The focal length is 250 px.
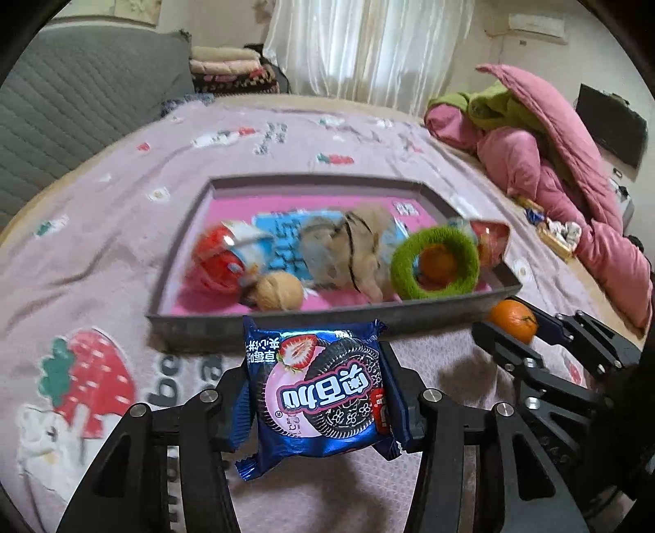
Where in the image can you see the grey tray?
[287, 324]

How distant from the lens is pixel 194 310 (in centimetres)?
16.7

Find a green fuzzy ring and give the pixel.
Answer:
[434, 263]

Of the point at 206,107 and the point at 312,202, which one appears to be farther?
the point at 206,107

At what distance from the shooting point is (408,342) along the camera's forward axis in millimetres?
173

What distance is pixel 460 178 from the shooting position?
47.6cm

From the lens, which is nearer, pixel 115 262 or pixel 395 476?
pixel 395 476

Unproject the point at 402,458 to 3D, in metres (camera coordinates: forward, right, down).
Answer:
(0.118, 0.047, 0.105)

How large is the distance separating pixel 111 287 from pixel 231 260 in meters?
0.145

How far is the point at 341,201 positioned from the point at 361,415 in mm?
277

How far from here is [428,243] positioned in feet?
0.612

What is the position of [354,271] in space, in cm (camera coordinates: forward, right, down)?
(17.4, 2.1, -0.7)

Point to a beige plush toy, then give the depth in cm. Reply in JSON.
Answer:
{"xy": [348, 250], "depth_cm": 17.6}

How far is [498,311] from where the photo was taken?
135 mm

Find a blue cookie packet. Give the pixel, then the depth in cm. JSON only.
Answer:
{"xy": [324, 394], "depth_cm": 8.6}

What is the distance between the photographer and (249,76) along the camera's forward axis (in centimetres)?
128.1

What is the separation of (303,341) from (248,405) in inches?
1.30

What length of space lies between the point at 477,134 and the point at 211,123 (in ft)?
2.991

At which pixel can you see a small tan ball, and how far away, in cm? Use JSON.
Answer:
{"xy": [283, 291], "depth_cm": 15.7}

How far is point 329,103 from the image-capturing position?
3.414 ft

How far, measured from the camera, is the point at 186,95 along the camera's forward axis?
0.999m

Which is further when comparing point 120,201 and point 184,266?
point 120,201
